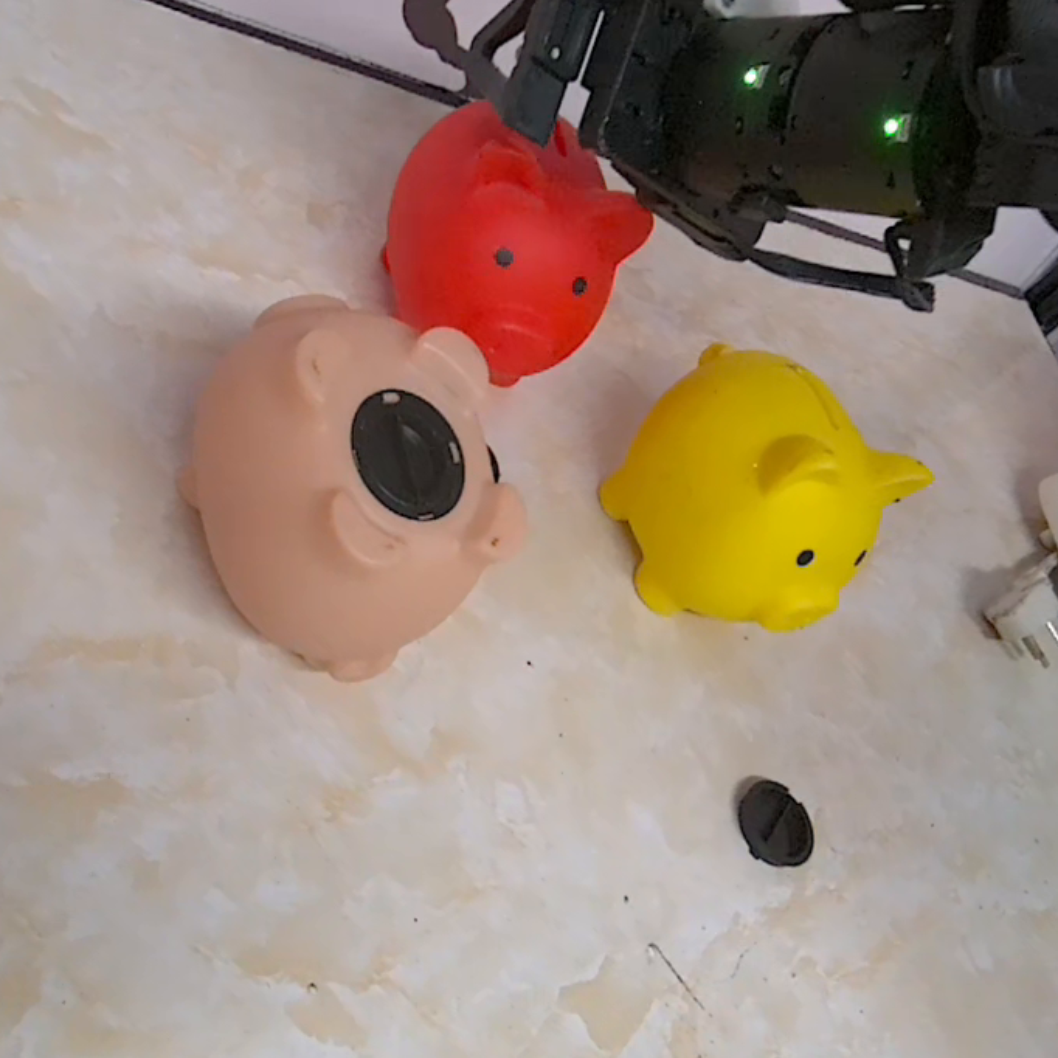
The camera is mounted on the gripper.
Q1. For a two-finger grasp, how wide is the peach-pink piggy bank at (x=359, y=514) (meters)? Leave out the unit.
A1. 0.11

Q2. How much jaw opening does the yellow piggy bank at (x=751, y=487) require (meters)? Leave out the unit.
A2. 0.11

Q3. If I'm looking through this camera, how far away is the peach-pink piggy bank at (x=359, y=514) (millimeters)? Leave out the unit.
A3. 319

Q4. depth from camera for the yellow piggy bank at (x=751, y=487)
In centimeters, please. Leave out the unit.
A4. 43

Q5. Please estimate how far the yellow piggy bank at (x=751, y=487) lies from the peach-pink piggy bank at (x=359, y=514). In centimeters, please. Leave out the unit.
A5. 20

